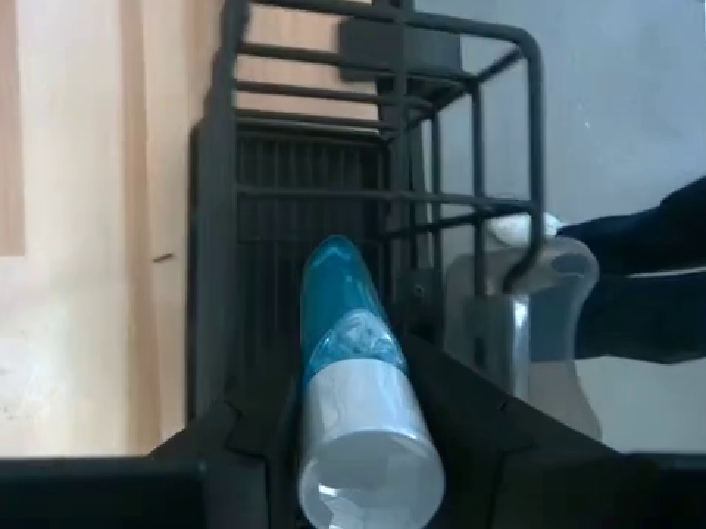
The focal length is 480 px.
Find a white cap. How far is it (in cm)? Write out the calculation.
Pixel: (371, 479)
Endpoints: (302, 443), (431, 443)
Size in pixels = 431 - 302 = 129 px
Actual size ≈ 2.0 cm
Depth = focal length · actual size / size in pixels = 480 · 2.0 / 129 = 7.4 cm
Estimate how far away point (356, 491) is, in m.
0.073
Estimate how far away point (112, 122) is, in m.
0.178
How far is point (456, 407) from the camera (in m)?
0.072
